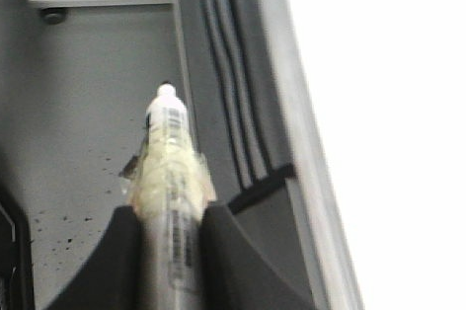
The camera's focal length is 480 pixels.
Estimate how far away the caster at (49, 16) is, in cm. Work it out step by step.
Physical span ≈ 6.6 cm
Edge pixels: (39, 16), (66, 16)
Apparent span = 66 - 39 = 27 px
Distance = focal length × physical span / apparent span = 480 × 6.6 / 27 = 117.3 cm
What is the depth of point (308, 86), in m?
0.31
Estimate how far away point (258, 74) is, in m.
0.45
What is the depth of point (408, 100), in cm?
26.0
